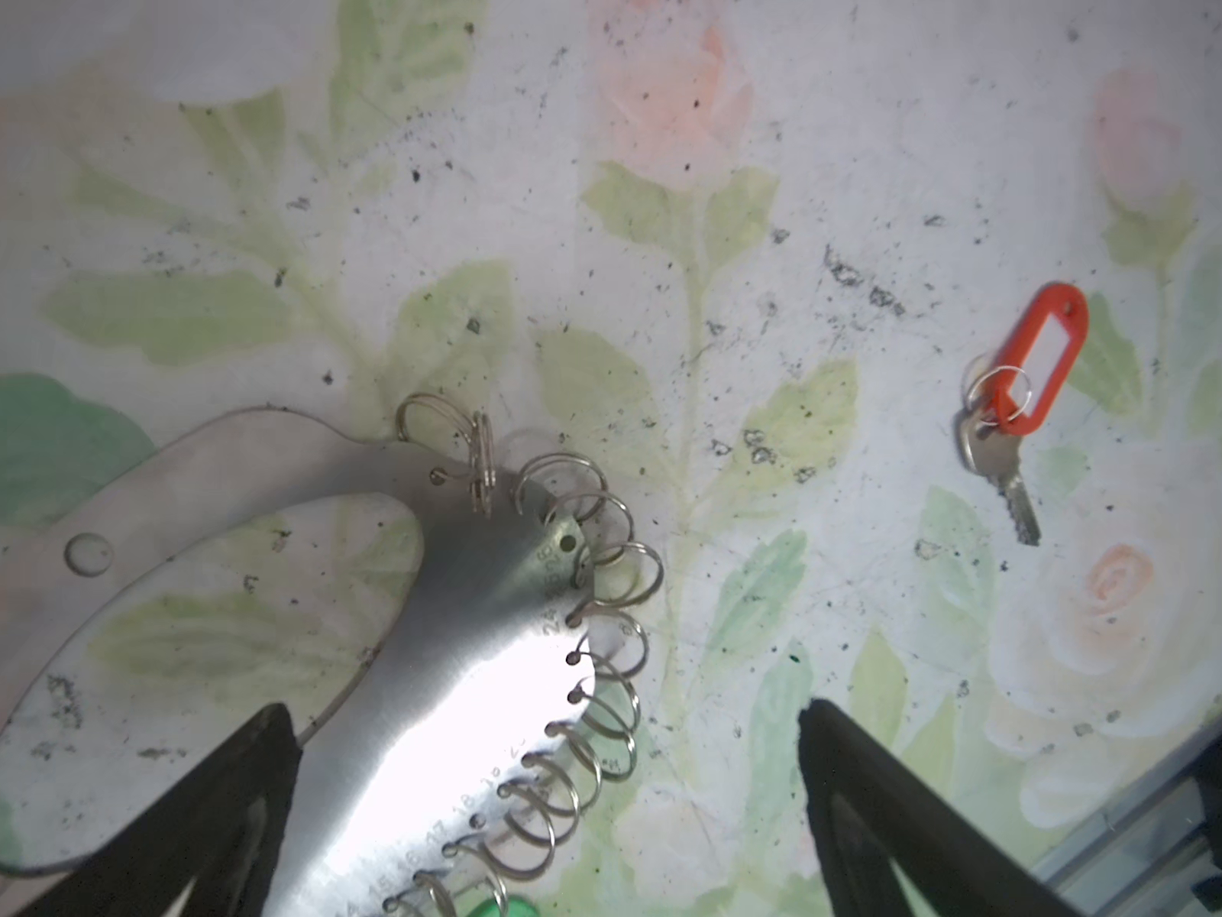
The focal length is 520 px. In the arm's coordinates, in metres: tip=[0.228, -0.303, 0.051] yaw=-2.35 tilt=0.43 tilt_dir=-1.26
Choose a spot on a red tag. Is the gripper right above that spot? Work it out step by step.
Red tag: at (1036, 360)
Going straight down, the gripper lands at: (512, 637)
Offset right in the picture: about 0.164 m
Offset up in the picture: about 0.068 m
Picture right, in the arm's axes = (cos(yaw), sin(yaw)) = (cos(-2.35), sin(-2.35)) = (-0.703, -0.711)
Picture up, in the arm's axes = (-sin(yaw), cos(yaw)) = (0.711, -0.703)
Move = offset right * picture right + offset up * picture up = 0.164 * (-0.703, -0.711) + 0.068 * (0.711, -0.703) = (-0.067, -0.164) m
Goal = tip + move = (0.228, -0.303) + (-0.067, -0.164) = (0.161, -0.467) m
Distance to move = sqrt((-0.067)^2 + (-0.164)^2) = 0.177 m
Lined up (within 0.02 m)? 0.177 >= 0.02, so no
